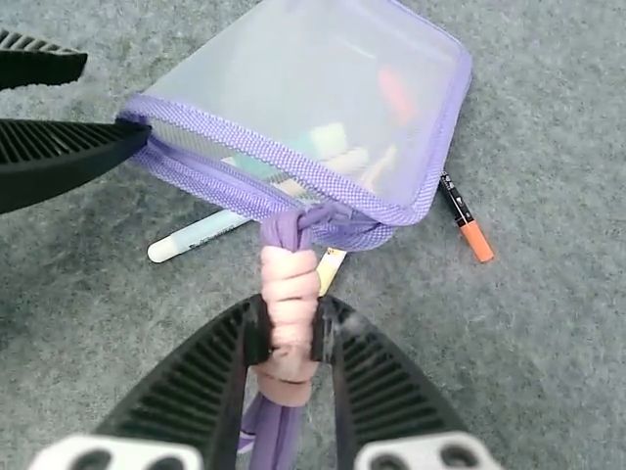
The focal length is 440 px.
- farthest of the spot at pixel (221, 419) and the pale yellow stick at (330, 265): The pale yellow stick at (330, 265).
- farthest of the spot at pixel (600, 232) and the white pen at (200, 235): The spot at pixel (600, 232).
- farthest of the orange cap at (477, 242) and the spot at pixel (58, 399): The orange cap at (477, 242).
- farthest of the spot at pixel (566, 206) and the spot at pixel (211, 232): The spot at pixel (566, 206).
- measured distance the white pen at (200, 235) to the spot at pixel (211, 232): 6 millimetres.
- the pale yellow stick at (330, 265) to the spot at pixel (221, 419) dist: 158 millimetres.
